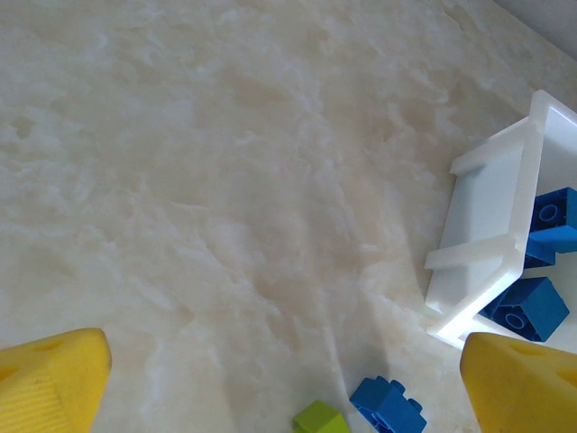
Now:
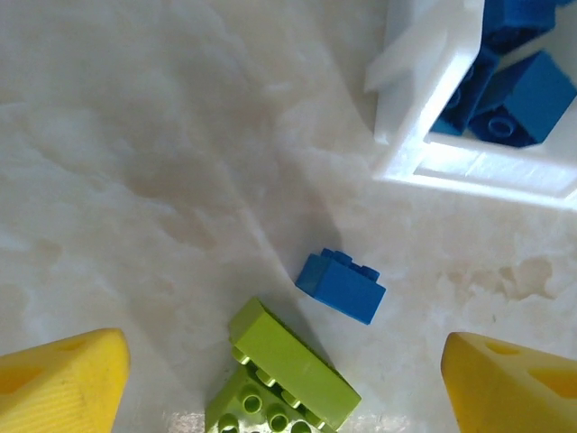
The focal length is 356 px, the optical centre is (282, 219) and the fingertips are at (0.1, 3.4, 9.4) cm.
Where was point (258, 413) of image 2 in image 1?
out of view
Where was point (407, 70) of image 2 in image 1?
[462, 266]
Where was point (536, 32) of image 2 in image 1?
[542, 263]
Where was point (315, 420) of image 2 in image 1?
out of view
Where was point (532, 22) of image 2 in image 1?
[541, 258]
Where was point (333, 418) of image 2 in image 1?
out of view
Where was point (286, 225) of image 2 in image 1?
[353, 348]
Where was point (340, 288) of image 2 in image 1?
[395, 411]
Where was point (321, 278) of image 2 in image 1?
[383, 399]
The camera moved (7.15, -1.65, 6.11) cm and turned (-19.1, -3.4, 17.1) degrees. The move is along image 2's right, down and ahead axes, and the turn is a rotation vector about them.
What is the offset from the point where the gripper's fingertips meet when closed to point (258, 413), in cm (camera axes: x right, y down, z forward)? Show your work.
Same point in image 1: out of view, so can't triangulate
Depth by eye ~ 16.6 cm
Right of the camera = (x - centre x) * depth / focal length = (258 - 282) * 16.6 / 356 = -1.1 cm
Down from the camera = (y - centre y) * depth / focal length = (413 - 219) * 16.6 / 356 = 9.0 cm
Offset = (right, down, depth) - fingertips = (-1.1, 9.0, 16.6) - (0.1, 3.4, 9.4) = (-1.2, 5.6, 7.2) cm
Is that point where the fingertips would close? no
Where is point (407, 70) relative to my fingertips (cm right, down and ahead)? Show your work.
Same point in image 1: (462, 266)
Lens distortion: small
Without the rotation = (462, 266) rotated by (19.1, 3.4, -17.1) degrees = (485, 84)
Disparity in x = 485 - 407 = 78 px
Pixels from centre = 485 - 282 = 203 px
Depth = (focal length * move right - pixels from centre * move ahead) / disparity = (356 * 7.15 - 203 * 6.11) / 78 = (2545.4 - 1240.33) / 78 = 1305.07 / 78 = 16.7 cm
Right of the camera = (x - centre x) * depth / focal length = (407 - 282) * 16.7 / 356 = 5.9 cm
Down from the camera = (y - centre y) * depth / focal length = (70 - 219) * 16.7 / 356 = -7.0 cm
Offset = (right, down, depth) - fingertips = (5.9, -7.0, 16.7) - (0.1, 3.4, 9.4) = (5.8, -10.4, 7.3) cm
Is that point where the fingertips would close? no
